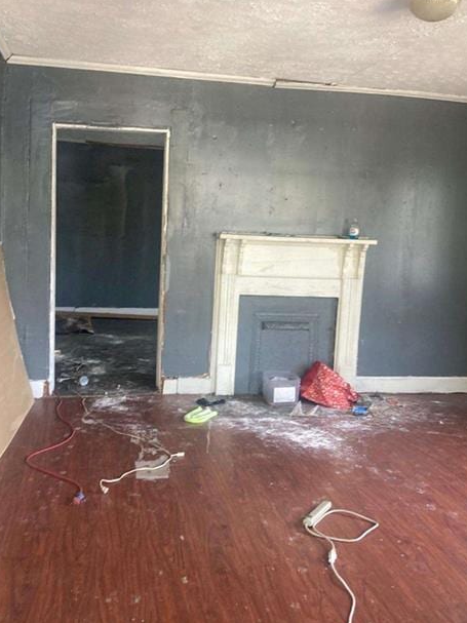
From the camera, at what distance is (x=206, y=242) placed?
422cm

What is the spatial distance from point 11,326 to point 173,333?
1.18 metres

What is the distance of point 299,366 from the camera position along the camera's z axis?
4.46 metres

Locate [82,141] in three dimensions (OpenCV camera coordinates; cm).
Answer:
(-198, -224, 706)

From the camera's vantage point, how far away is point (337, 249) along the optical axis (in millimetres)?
4345

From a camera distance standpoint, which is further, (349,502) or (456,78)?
(456,78)

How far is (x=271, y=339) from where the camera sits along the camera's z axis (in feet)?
14.4

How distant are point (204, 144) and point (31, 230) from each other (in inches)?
56.5

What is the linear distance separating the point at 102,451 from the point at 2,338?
3.20 ft

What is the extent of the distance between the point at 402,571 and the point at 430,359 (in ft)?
8.93

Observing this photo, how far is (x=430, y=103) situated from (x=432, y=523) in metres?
3.27

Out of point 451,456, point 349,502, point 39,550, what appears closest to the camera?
point 39,550

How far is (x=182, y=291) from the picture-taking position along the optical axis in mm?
4241

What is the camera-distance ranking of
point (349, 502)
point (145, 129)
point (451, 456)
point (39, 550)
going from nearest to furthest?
point (39, 550), point (349, 502), point (451, 456), point (145, 129)

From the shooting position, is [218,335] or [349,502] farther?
[218,335]

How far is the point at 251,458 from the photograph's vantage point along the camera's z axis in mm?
3200

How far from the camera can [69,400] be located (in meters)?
4.04

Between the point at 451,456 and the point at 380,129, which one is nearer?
the point at 451,456

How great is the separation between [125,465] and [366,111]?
3198 millimetres

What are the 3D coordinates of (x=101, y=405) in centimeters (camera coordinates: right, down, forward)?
(-96, 68, 397)

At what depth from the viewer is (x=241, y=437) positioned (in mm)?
3501

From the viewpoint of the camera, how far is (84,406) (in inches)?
155

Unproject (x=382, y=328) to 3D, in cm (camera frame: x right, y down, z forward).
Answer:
(124, 14, 455)
